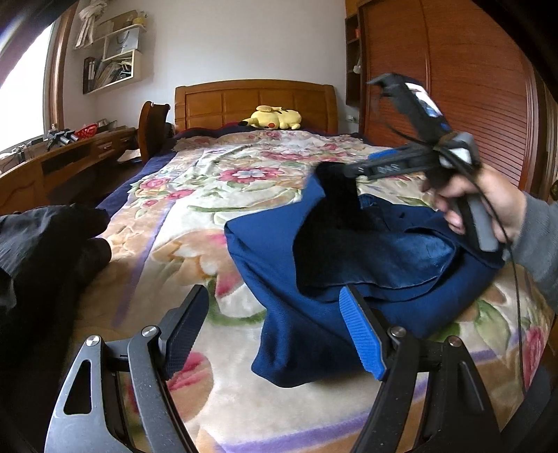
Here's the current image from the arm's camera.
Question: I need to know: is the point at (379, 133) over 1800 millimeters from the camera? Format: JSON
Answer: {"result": false}

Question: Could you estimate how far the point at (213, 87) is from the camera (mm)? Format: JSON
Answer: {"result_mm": 1359}

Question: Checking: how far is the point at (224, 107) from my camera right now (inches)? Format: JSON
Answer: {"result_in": 56.7}

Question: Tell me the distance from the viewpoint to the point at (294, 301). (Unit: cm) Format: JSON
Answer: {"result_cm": 17.0}

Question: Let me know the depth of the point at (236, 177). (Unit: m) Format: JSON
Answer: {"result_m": 0.590}

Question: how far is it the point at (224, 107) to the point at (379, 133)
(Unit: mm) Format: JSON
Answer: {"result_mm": 1176}

